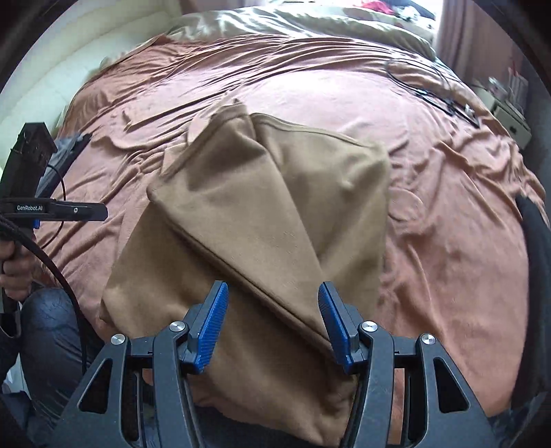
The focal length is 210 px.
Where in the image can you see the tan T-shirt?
[261,220]

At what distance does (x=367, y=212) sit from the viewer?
0.204 meters

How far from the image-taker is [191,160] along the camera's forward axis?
21.7 centimetres

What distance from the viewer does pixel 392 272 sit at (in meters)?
0.195

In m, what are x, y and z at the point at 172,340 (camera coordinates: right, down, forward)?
(-0.037, 0.039, 0.069)

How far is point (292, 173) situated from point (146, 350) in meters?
0.210

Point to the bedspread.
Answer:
[447, 261]

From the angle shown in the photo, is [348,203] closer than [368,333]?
No

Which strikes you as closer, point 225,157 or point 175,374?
point 175,374

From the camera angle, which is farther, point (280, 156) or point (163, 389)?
point (280, 156)

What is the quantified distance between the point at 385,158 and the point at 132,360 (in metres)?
0.297

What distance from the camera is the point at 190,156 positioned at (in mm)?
218

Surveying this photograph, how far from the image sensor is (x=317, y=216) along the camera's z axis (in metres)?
0.208

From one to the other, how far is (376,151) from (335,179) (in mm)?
87

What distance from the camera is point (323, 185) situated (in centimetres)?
21.7

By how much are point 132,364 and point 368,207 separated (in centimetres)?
22.3

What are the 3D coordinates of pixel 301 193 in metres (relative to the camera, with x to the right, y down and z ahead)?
(0.029, -0.042, 0.218)

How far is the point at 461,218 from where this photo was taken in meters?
0.200

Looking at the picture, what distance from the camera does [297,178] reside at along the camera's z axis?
0.226 meters
